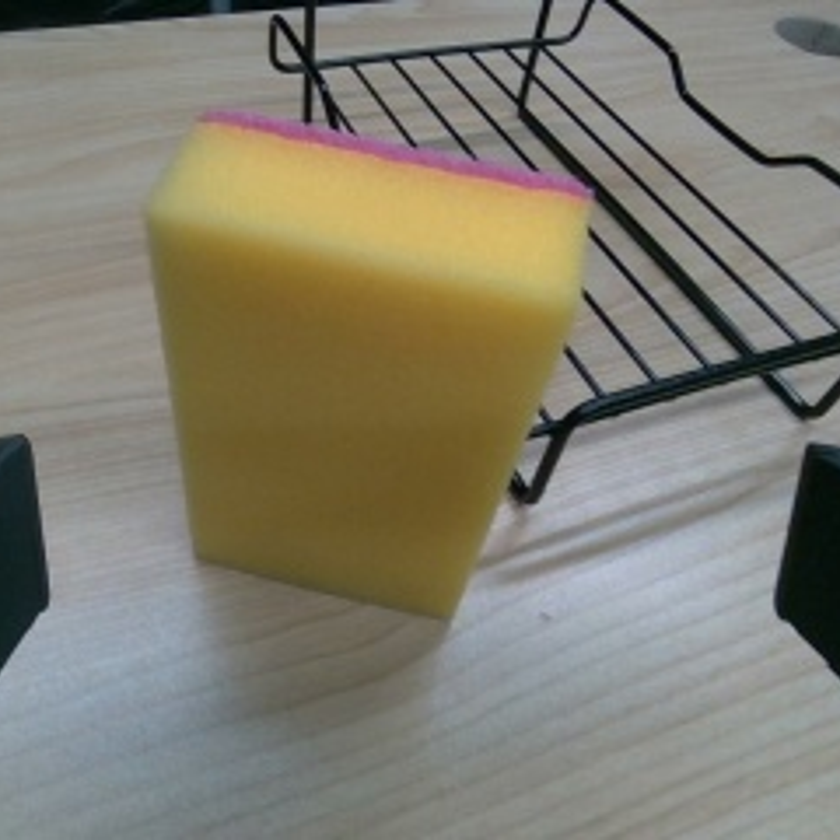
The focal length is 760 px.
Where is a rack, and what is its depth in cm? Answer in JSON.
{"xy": [726, 306], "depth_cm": 27.9}
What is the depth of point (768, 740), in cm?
18.2
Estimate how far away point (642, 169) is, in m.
0.33
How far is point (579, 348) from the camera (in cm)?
26.0
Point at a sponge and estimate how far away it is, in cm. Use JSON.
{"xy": [365, 260], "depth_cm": 11.6}
